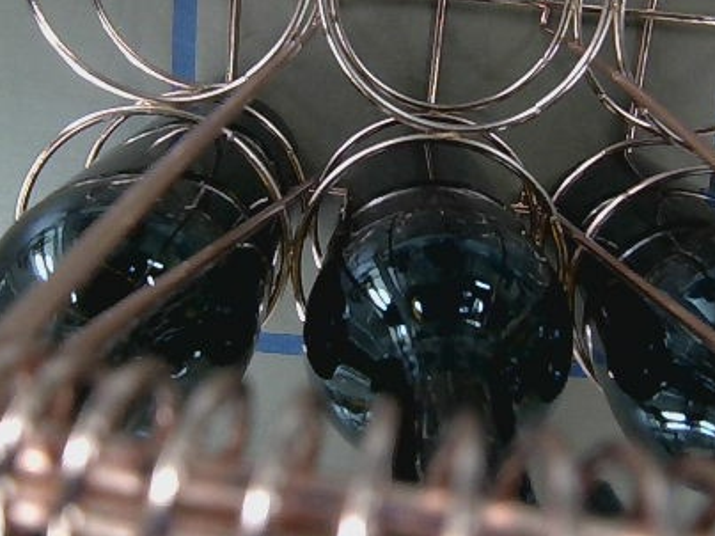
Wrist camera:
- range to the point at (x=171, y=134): 253 mm
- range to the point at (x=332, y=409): 219 mm
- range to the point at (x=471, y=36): 345 mm
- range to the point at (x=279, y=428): 398 mm
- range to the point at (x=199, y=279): 203 mm
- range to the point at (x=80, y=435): 138 mm
